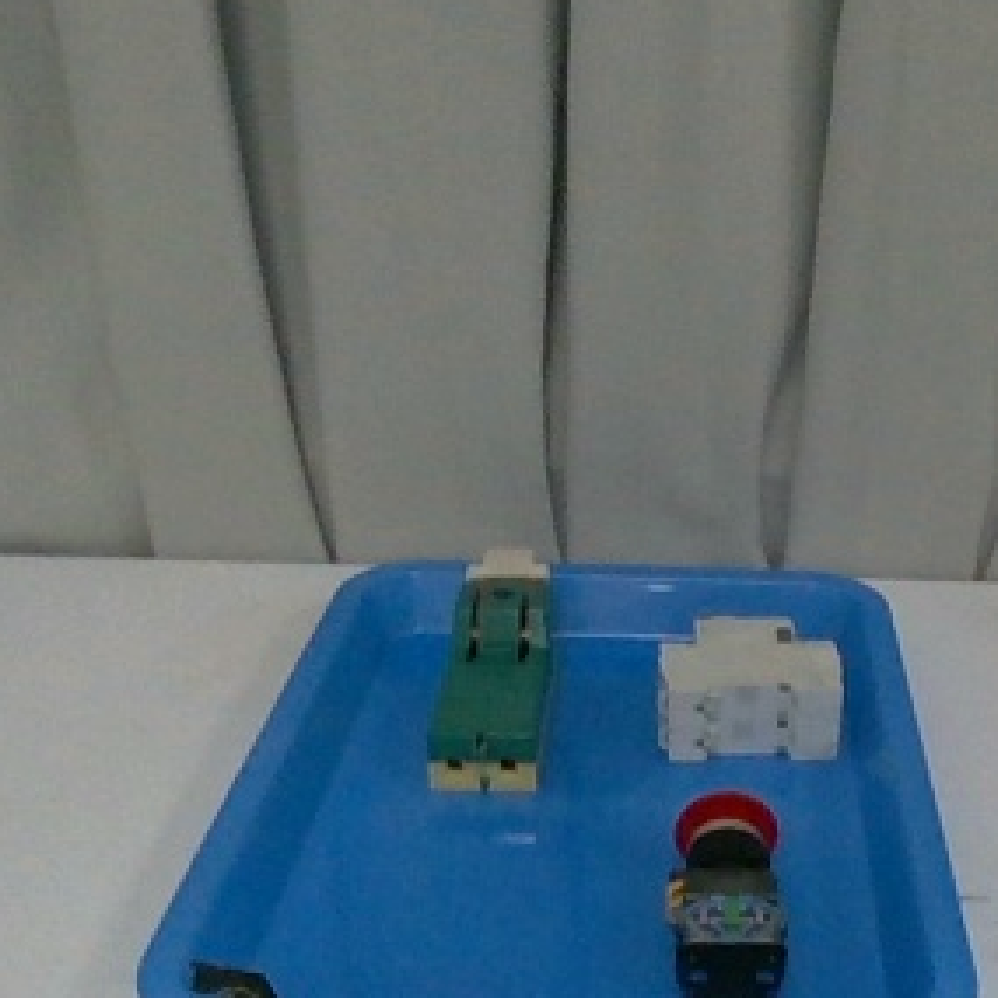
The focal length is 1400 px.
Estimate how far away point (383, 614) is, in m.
0.650
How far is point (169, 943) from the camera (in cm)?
43.5
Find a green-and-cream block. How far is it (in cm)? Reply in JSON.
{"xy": [495, 709], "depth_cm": 55.9}
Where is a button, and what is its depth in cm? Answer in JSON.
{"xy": [730, 898], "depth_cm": 46.0}
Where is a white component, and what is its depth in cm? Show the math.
Pixel: (751, 695)
Edge pixels: (663, 689), (842, 689)
Size in the image = 842 - 663 = 179 px
Physical size ≈ 7.3 cm
Depth = focal length × physical size / size in the image = 1400 × 7.3 / 179 = 57.1 cm
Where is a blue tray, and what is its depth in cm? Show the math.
Pixel: (379, 898)
Edge pixels: (223, 805), (940, 823)
Size in the image = √((940 - 223)² + (823 - 805)²) = 717 px
Physical size ≈ 25.9 cm
Depth = focal length × physical size / size in the image = 1400 × 25.9 / 717 = 50.6 cm
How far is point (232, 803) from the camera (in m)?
0.499
